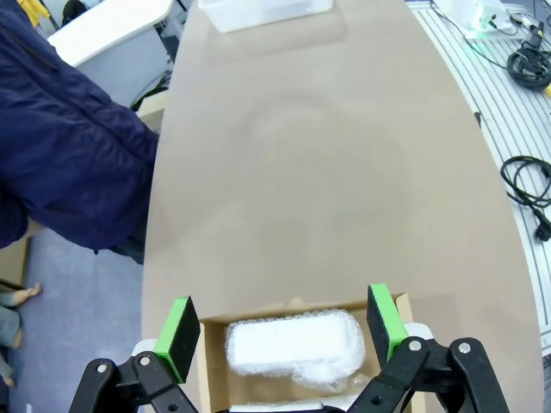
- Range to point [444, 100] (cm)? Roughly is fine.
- About 49 centimetres
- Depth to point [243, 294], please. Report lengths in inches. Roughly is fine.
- About 17 inches
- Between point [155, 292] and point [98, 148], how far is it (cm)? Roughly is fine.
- About 33 centimetres
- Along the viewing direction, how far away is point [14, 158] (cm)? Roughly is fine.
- About 42 centimetres
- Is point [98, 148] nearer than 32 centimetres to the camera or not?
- No
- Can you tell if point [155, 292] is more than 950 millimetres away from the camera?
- No
